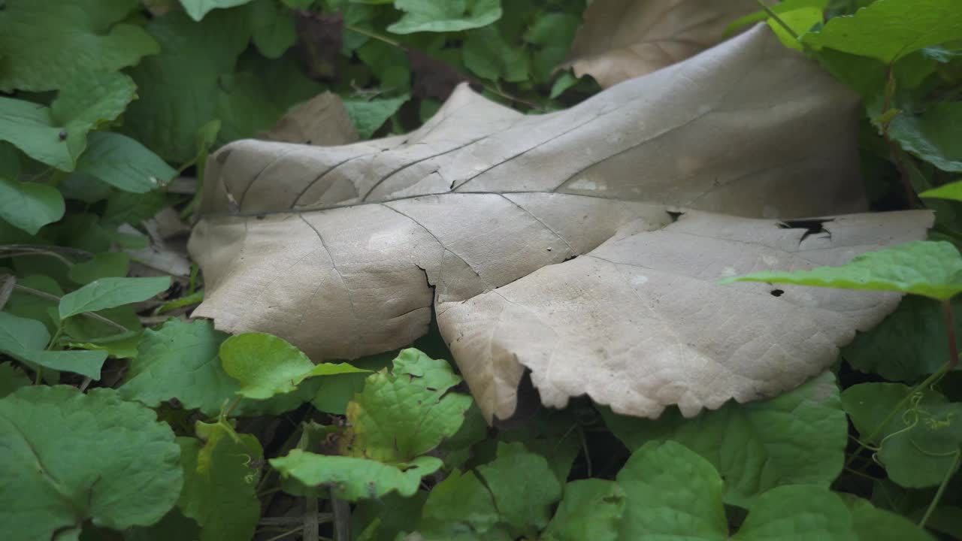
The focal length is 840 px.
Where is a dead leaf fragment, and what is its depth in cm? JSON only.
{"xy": [553, 211], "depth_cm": 29.2}
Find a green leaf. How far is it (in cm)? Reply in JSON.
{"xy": [757, 439], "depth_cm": 23.9}
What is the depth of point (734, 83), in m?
0.316
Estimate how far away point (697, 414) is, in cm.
23.8
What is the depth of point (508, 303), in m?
0.262
